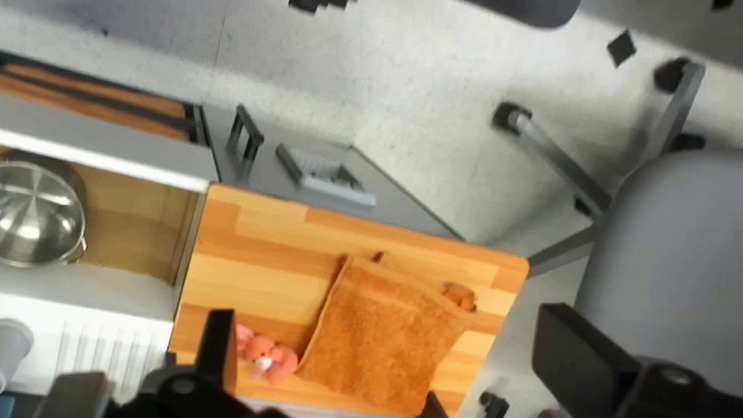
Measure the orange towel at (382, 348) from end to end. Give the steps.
Real size ≈ 15.4 cm
Edge pixels: (362, 400), (411, 279)
Size in pixels = √((411 − 362)² + (400 − 279)²) = 131 px
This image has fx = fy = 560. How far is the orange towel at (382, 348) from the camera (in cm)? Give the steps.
Depth = focal length × real size ÷ size in pixels = 560 × 15.4 ÷ 131 = 65.8 cm
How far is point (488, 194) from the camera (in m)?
1.295
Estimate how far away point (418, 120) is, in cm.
118.5
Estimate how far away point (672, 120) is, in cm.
116.1
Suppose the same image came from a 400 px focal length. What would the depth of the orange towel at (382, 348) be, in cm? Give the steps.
Depth = focal length × real size ÷ size in pixels = 400 × 15.4 ÷ 131 = 47.0 cm
